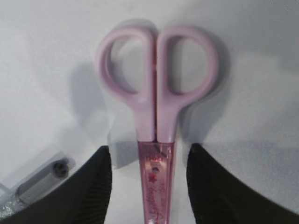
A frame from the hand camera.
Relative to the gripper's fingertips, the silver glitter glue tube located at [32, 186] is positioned 6 centimetres left, 2 centimetres down and 0 centimetres forward.
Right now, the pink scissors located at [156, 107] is 3 centimetres from the gripper tips.
